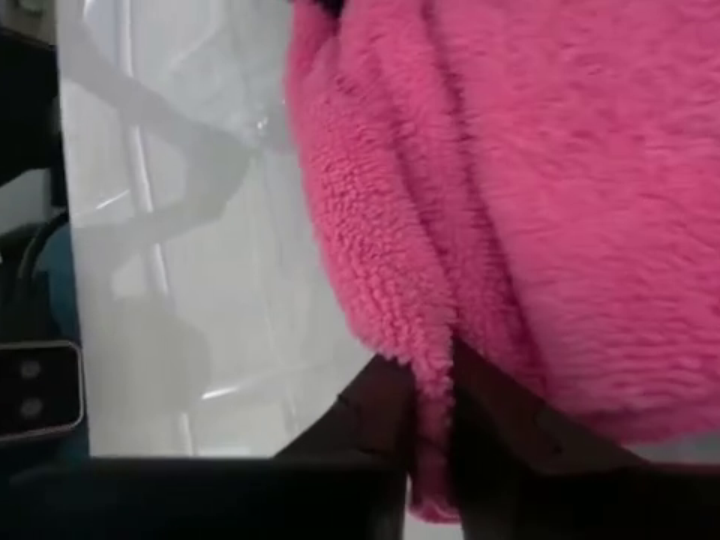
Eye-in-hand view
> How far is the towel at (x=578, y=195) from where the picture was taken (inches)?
4.0 inches.
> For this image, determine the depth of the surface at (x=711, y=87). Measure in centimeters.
8.9 centimeters.
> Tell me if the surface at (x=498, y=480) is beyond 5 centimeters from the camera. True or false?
True.
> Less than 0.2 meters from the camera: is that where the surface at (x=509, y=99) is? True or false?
True.
